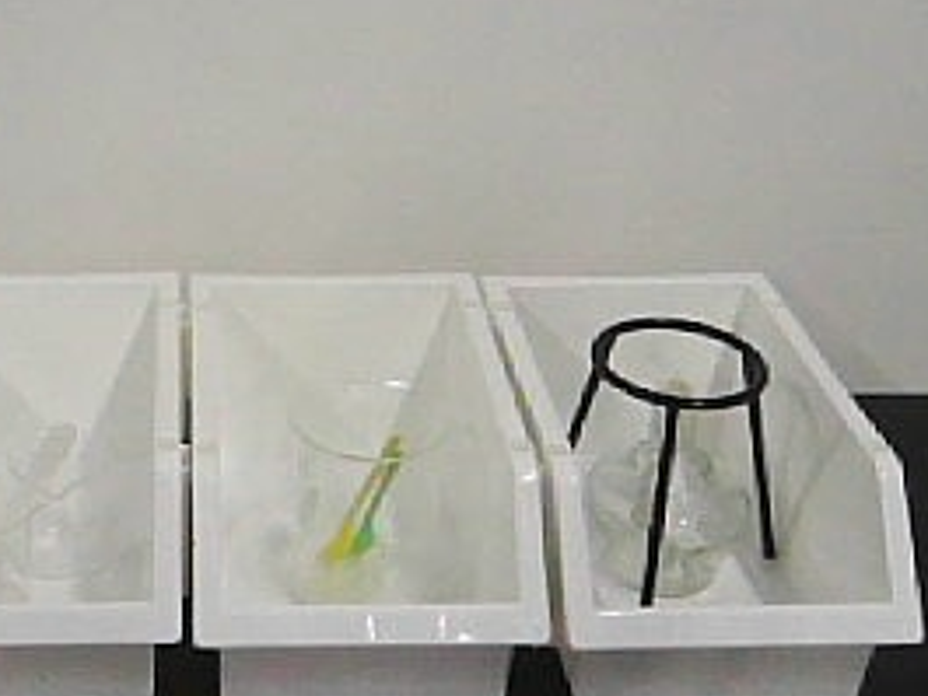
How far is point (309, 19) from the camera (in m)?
0.933
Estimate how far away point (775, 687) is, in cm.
78.4
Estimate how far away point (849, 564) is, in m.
0.790
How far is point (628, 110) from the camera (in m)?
0.952
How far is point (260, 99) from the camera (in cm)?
94.9
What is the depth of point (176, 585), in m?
0.750
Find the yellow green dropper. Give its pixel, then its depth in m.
(355, 540), 0.859 m
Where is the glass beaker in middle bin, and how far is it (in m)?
(351, 456), 0.938 m
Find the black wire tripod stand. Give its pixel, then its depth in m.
(604, 379), 0.927 m
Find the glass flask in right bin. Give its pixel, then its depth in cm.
(705, 554), 86.4 cm
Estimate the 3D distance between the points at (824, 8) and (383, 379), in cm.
31.4
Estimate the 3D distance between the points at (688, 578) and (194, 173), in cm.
34.2
